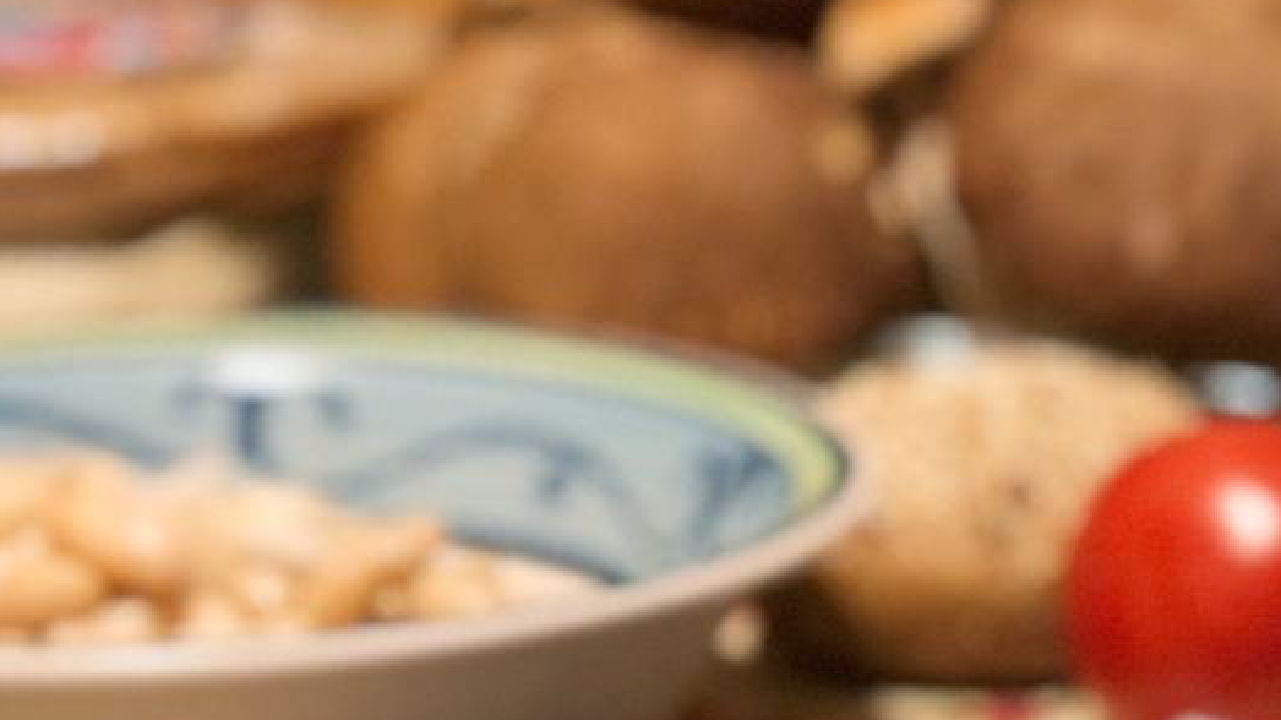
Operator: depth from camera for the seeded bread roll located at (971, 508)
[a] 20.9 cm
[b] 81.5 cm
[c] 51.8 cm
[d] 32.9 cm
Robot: b
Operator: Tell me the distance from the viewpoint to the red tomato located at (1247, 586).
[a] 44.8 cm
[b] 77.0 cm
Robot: b
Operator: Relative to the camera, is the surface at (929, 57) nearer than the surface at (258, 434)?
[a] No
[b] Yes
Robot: a
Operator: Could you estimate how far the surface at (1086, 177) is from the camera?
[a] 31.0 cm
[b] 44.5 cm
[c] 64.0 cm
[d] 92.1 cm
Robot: d
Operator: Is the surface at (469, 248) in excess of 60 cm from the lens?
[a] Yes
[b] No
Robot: a
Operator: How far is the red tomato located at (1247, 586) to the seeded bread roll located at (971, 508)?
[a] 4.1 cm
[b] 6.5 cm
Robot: b
